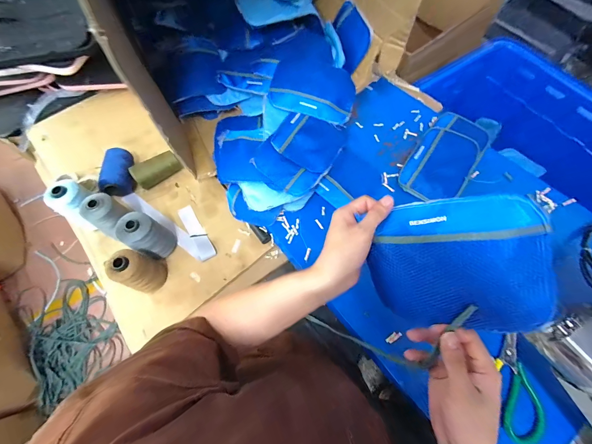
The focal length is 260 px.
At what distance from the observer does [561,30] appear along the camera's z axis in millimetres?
1629

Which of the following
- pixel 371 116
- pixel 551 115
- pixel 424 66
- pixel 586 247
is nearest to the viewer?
pixel 586 247

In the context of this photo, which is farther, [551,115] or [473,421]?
[551,115]

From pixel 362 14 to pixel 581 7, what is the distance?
73.49 inches

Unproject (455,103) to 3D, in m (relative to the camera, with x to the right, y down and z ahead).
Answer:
(0.896, -0.665, 1.436)

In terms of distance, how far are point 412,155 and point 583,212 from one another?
36.9 centimetres

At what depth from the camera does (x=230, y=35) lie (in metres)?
0.673

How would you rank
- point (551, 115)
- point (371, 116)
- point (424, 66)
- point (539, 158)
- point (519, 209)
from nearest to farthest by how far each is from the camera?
point (519, 209) → point (371, 116) → point (551, 115) → point (539, 158) → point (424, 66)

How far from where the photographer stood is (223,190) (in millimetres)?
638

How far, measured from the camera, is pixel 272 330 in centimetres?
33.3

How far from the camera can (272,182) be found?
55.0 cm

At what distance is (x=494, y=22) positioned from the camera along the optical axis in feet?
5.602

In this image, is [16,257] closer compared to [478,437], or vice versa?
[478,437]

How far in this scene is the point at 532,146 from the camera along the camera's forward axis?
1.185 metres

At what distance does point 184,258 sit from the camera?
1.827 feet

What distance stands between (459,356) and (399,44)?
61.2cm

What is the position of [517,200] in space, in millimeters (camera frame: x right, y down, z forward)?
(219, -21, 253)

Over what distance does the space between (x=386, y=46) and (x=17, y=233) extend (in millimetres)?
1986

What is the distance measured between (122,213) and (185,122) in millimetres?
287

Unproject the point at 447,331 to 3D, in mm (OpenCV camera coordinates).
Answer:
(171, 123, 288)

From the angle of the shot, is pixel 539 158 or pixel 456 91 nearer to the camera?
pixel 539 158

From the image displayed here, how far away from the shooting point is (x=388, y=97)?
28.34 inches

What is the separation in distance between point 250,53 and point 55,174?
0.589m
